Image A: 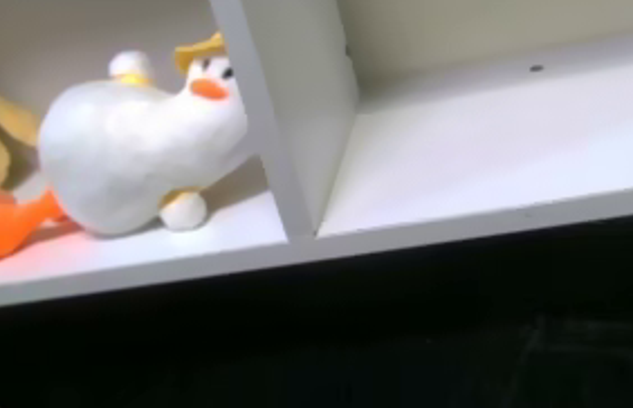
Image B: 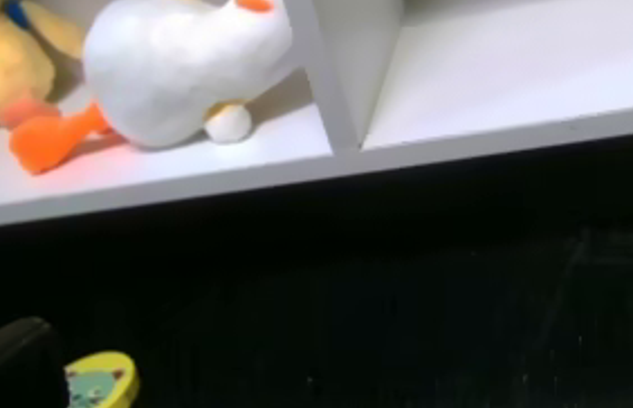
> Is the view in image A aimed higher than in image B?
Yes
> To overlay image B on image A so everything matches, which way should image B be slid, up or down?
Down
